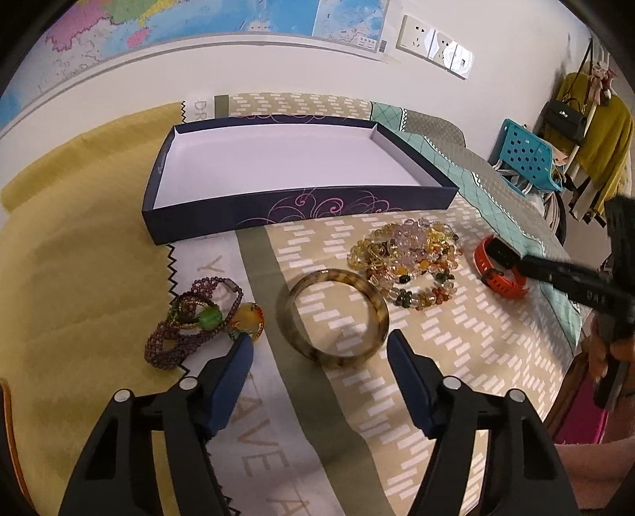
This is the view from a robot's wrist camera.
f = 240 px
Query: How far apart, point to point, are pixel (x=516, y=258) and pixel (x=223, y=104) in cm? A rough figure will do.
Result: approx. 44 cm
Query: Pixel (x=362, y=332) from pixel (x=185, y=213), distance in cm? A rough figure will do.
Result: approx. 14 cm
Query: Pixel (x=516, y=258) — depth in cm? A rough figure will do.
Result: approx. 19 cm
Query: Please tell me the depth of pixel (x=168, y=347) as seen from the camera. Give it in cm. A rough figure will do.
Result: approx. 11 cm
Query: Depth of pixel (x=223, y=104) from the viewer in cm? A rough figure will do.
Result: approx. 29 cm
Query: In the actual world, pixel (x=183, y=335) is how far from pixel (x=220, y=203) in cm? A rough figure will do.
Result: approx. 9 cm
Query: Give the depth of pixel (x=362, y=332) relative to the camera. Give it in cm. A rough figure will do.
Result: approx. 14 cm
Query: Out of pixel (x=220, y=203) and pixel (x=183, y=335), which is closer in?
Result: pixel (x=183, y=335)
